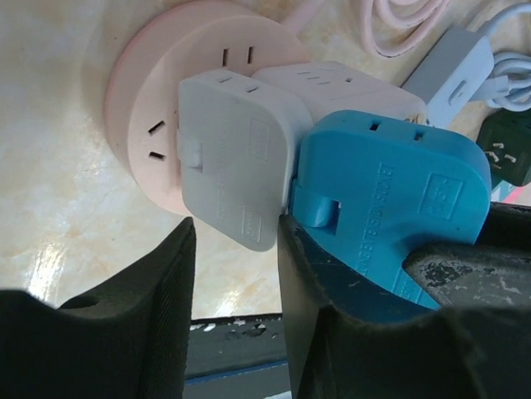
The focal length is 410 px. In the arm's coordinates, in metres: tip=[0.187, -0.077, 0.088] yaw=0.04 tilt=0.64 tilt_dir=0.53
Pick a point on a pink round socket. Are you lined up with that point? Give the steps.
Pink round socket: at (208, 35)
Spot straight below the gripper: (209, 193)
Error right in the picture ~ 0.017 m
Error up in the picture ~ 0.053 m
Picture right, in the arm's axes = (cos(yaw), sin(yaw)) = (cos(0.04), sin(0.04)) = (0.999, 0.040)
Picture up, in the arm's axes = (-sin(yaw), cos(yaw)) = (-0.040, 0.999)
Move = error right * picture right + error up * picture up = 0.017 * (0.999, 0.040) + 0.053 * (-0.040, 0.999) = (0.015, 0.054) m
Goal = tip + move = (0.187, -0.077) + (0.015, 0.054) = (0.202, -0.023) m
Distance to move = sqrt(0.015**2 + 0.054**2) = 0.056 m
Lined up (within 0.02 m)? 0.056 >= 0.02, so no
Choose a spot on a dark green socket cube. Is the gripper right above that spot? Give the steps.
Dark green socket cube: at (523, 137)
Spot straight below the gripper: (209, 193)
Error right in the picture ~ 0.337 m
Error up in the picture ~ -0.081 m, ignoring height (the point only appears above the landing spot because of the viewpoint)
Picture right, in the arm's axes = (cos(yaw), sin(yaw)) = (cos(0.04), sin(0.04)) = (0.999, 0.040)
Picture up, in the arm's axes = (-sin(yaw), cos(yaw)) = (-0.040, 0.999)
Move = error right * picture right + error up * picture up = 0.337 * (0.999, 0.040) + (-0.081) * (-0.040, 0.999) = (0.340, -0.067) m
Goal = tip + move = (0.187, -0.077) + (0.340, -0.067) = (0.527, -0.144) m
Distance to move = sqrt(0.340**2 + (-0.067)**2) = 0.347 m
Lined up (within 0.02 m)? 0.347 >= 0.02, so no
